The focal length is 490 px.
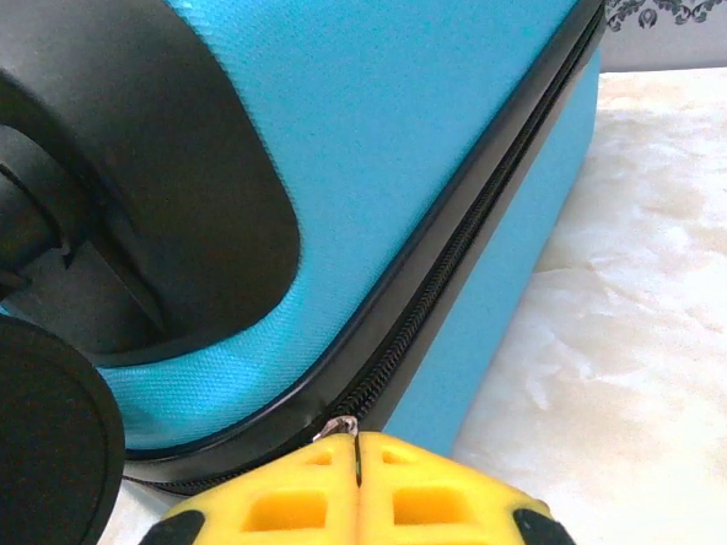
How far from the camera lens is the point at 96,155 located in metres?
0.074

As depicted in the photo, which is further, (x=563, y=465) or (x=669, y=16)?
(x=669, y=16)

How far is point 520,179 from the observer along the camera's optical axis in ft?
0.614

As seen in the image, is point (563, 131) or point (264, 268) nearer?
point (264, 268)

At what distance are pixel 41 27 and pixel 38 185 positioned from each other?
2.5cm

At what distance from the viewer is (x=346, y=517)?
0.062 m

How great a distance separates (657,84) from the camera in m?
0.398

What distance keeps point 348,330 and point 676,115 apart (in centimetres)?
36.1

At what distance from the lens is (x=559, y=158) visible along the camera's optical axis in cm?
25.8

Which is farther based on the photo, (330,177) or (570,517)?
(570,517)

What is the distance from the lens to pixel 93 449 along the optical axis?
8.3 centimetres

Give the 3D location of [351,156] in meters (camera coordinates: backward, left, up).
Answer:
(-0.106, 0.003, 0.025)

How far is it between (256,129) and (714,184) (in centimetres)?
31.1

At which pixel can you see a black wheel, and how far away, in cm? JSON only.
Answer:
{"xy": [27, 449], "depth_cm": 7.5}

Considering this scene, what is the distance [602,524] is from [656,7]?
400mm

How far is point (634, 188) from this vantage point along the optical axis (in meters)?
0.312

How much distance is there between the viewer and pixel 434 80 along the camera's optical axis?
5.01 inches

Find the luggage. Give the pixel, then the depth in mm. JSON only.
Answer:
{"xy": [426, 112], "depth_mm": 127}

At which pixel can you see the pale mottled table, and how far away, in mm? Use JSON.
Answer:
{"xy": [660, 345], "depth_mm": 226}

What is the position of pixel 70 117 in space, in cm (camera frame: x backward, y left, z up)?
(-7.2, 4.4, 2.4)
